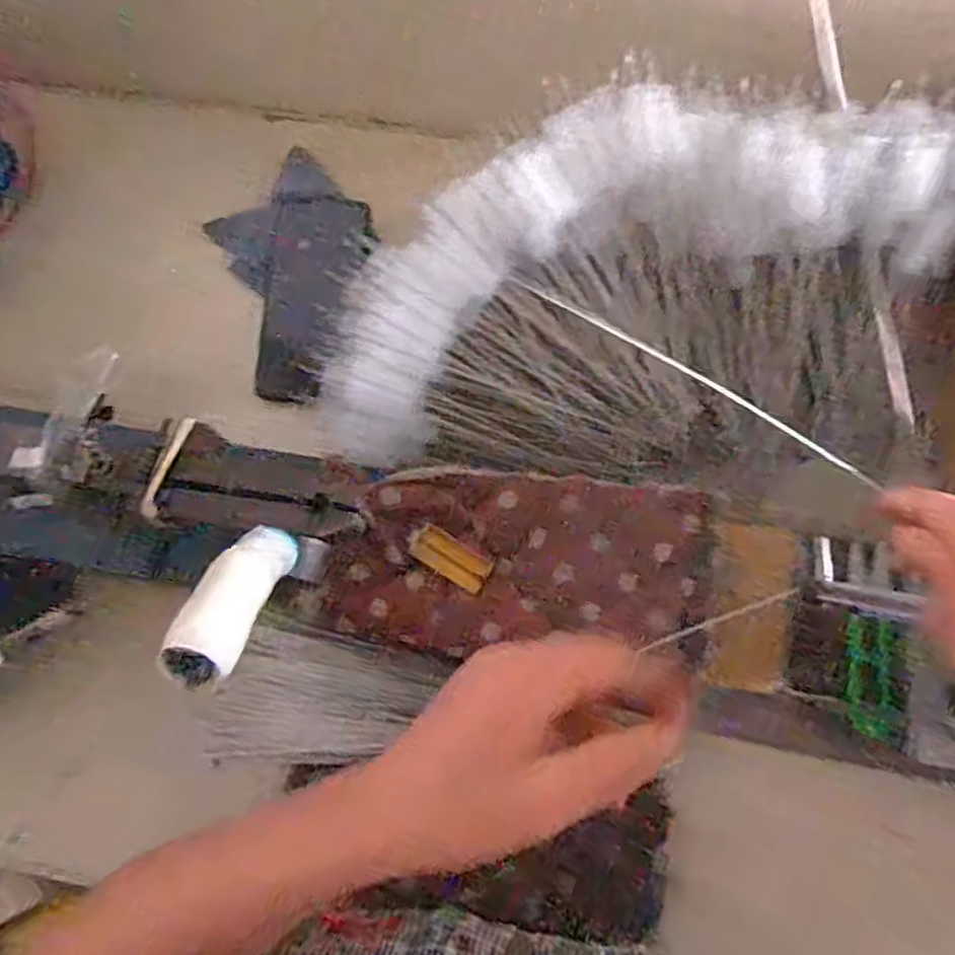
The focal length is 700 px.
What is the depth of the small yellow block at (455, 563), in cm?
44.4
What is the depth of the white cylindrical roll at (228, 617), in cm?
28.4
